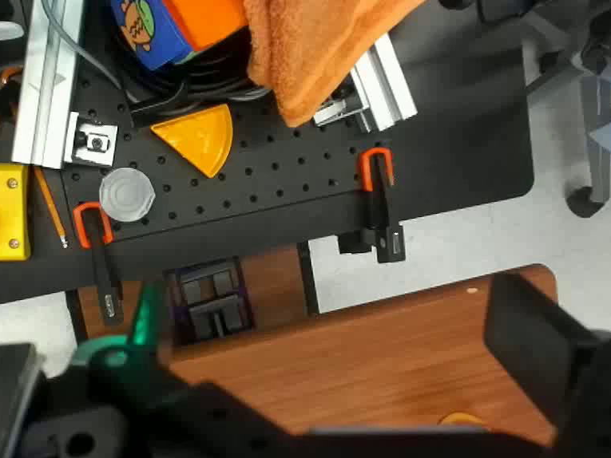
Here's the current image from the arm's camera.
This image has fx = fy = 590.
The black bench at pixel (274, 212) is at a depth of 0.531 meters.
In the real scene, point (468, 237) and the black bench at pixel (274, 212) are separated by 0.944 meters, point to point.
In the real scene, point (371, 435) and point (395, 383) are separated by 0.505 meters, point to point.
